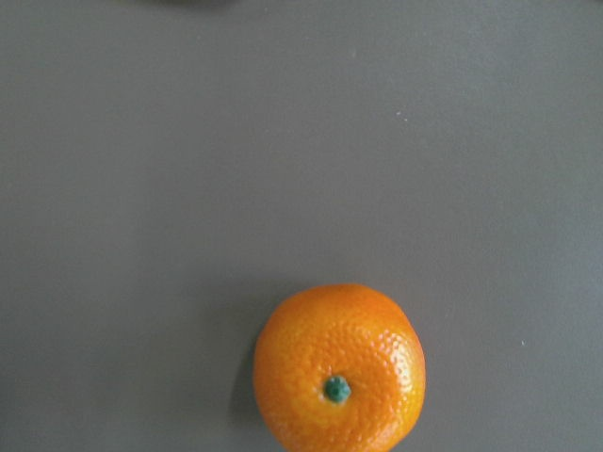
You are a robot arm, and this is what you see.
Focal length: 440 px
Need the closer of the spot at column 573, row 65 and the spot at column 316, row 390 to the camera. The spot at column 316, row 390
Range to the spot at column 131, row 114? (Unit: centimeters) 22.7 centimeters
Camera-to-spot at column 520, row 189 range? (Unit: centimeters) 21.5 centimeters
Looking at this photo, what's the depth of the spot at column 199, row 114? (Unit: centimeters) 22.5 centimeters
Depth reading at the spot at column 200, row 91? (Unit: centimeters) 22.6 centimeters
